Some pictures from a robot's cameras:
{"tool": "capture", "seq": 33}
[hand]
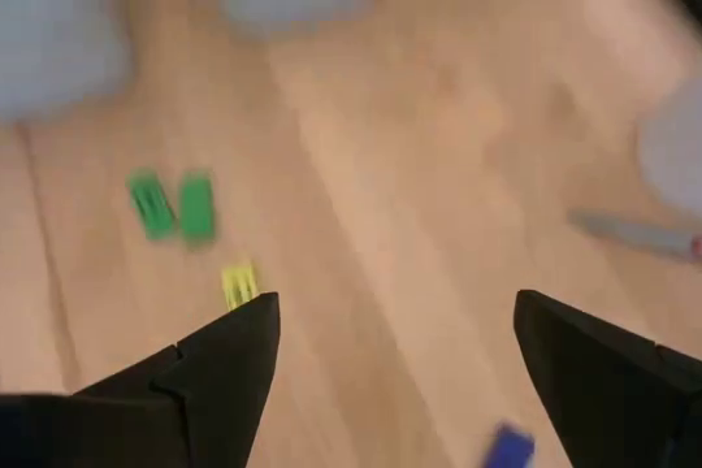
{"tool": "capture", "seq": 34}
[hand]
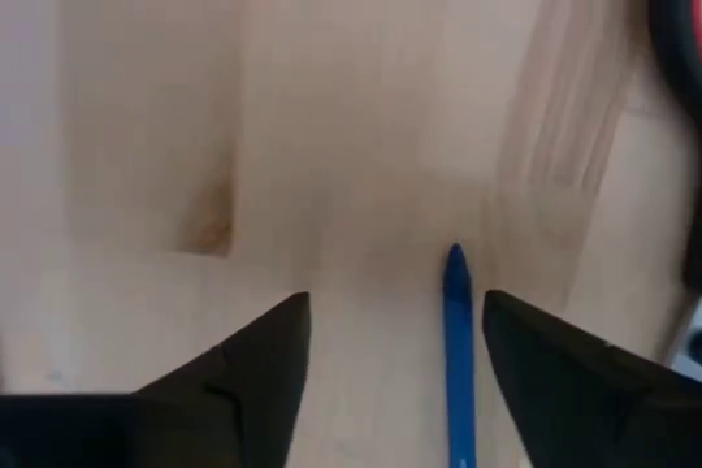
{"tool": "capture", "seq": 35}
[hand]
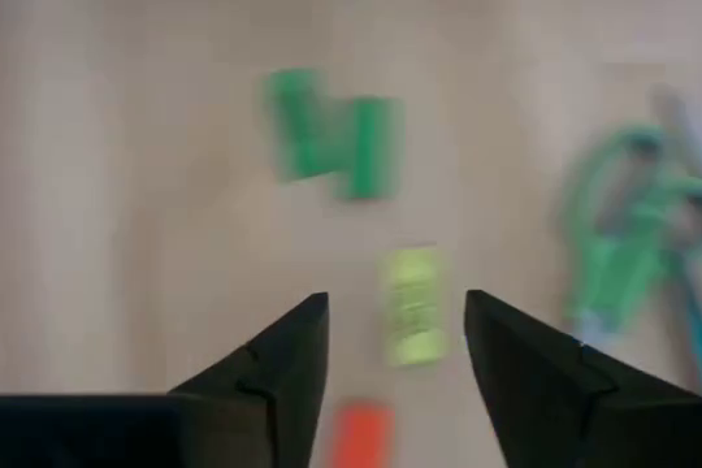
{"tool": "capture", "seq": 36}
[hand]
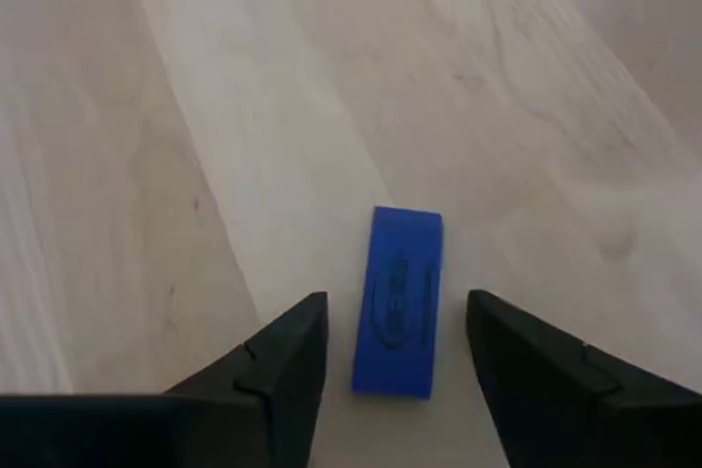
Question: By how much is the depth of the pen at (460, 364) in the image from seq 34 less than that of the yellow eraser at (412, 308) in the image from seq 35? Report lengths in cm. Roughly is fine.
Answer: 7 centimetres.

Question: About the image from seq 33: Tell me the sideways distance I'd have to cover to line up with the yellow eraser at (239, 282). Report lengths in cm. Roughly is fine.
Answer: Left by 8 centimetres.

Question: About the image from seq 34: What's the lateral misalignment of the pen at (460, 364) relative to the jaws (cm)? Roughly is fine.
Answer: Right by 2 centimetres.

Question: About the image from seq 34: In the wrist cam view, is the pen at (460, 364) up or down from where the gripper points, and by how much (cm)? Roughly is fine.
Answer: Down by 2 centimetres.

